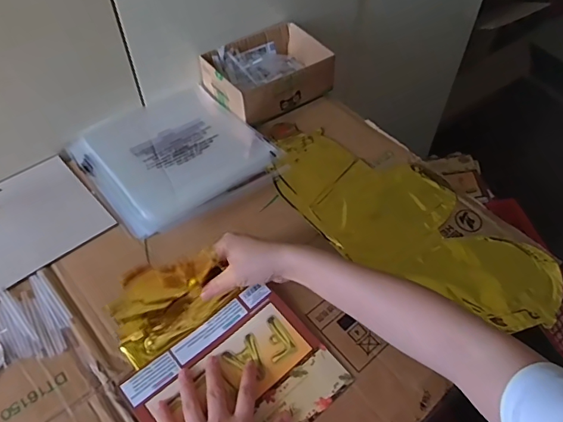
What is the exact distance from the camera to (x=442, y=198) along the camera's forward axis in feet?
2.224

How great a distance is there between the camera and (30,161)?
2.263ft

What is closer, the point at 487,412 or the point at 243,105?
the point at 487,412

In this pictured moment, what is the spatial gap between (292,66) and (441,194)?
350mm

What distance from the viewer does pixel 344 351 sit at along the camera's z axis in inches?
21.22

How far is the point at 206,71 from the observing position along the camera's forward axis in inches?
29.83

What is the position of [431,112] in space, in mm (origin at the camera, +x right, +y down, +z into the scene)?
(473, -311, 1443)

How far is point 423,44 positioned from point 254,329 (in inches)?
41.82

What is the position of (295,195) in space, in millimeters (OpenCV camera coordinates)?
(21, -22, 675)

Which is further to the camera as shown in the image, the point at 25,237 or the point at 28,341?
the point at 25,237

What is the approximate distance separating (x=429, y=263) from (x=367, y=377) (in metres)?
0.182

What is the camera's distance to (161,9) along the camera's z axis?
0.851 meters

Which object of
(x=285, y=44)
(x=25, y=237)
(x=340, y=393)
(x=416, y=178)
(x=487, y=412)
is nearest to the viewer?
(x=487, y=412)

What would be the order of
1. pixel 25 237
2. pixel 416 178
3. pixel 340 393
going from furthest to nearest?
pixel 416 178 → pixel 25 237 → pixel 340 393

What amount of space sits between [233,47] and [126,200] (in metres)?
0.316

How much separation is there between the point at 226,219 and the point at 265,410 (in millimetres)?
249

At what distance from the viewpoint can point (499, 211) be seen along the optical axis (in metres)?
1.067

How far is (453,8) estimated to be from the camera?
1.222m

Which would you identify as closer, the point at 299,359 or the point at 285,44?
the point at 299,359

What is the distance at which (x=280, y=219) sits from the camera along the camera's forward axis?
2.117 feet

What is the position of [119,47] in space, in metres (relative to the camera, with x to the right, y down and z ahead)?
(-0.226, -0.229, 0.677)

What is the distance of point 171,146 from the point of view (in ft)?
2.333

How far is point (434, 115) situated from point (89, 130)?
3.584 feet
